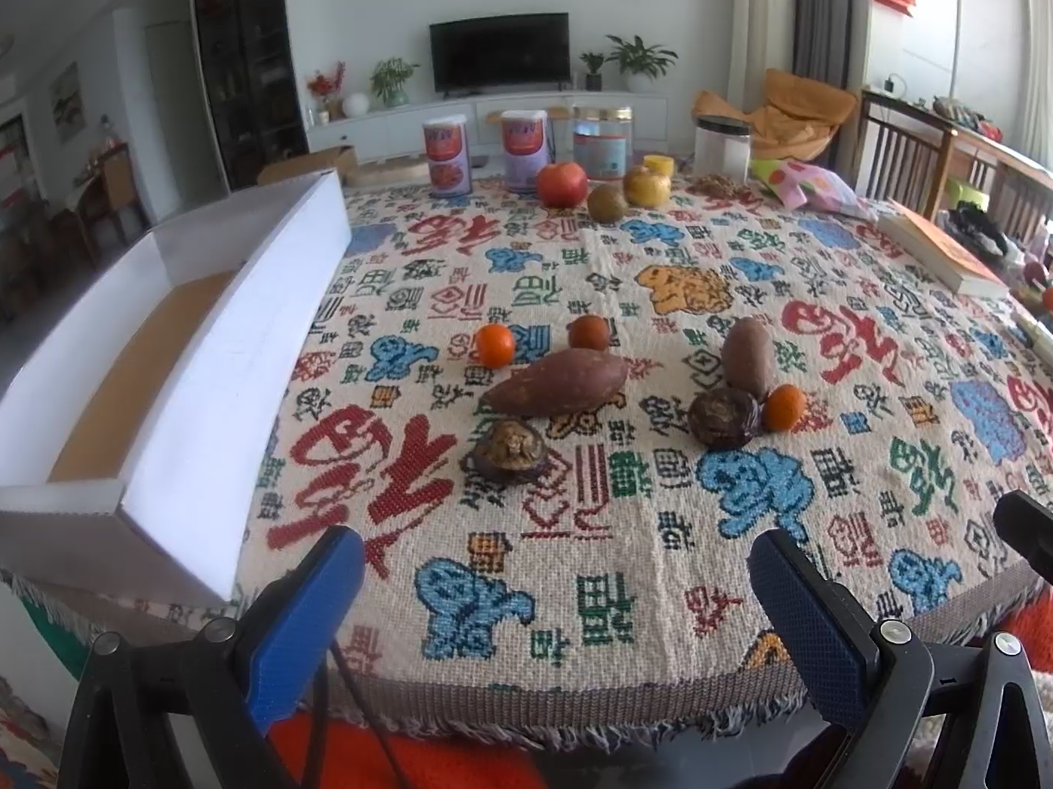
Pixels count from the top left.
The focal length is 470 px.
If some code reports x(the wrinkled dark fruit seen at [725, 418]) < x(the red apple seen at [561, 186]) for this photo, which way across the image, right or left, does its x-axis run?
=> Left.
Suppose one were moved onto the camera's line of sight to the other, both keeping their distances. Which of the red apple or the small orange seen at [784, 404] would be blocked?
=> The red apple.
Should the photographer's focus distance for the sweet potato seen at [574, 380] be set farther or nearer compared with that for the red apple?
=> Nearer.
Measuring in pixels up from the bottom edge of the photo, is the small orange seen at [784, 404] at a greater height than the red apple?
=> No.
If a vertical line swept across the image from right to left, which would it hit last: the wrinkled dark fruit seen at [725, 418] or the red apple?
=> The red apple.
